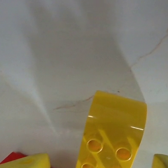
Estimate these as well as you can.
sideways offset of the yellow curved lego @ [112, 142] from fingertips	Right: 0.6 cm
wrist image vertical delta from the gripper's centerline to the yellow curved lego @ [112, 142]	Up: 1.2 cm
